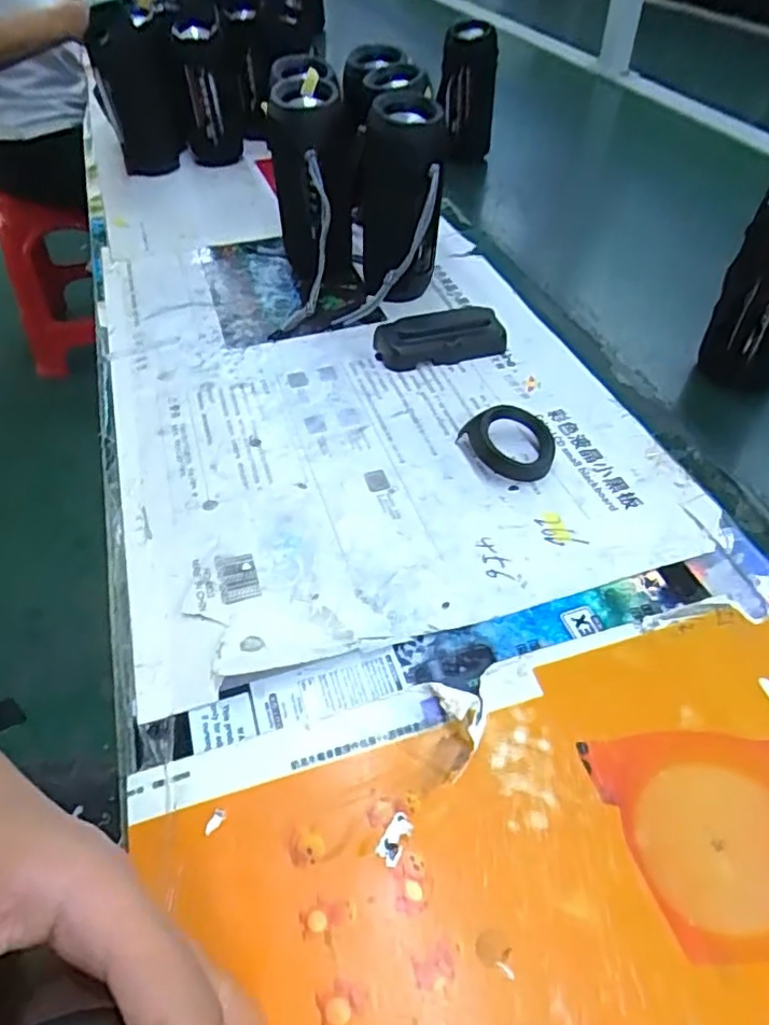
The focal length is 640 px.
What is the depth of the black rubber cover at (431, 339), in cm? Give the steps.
Edges: (374, 350), (504, 328)
Physical size ≈ 10.9 cm
Size in pixels = sqrt((504 - 374)^2 + (350 - 328)^2) = 132 px
Depth = focal length * physical size / size in pixels = 640 * 10.9 / 132 = 52.8 cm
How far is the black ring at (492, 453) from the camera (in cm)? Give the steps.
Edges: (479, 413), (545, 477)
Physical size ≈ 6.3 cm
Size in pixels = sqrt((545 - 479)^2 + (477 - 413)^2) = 92 px
Depth = focal length * physical size / size in pixels = 640 * 6.3 / 92 = 43.8 cm
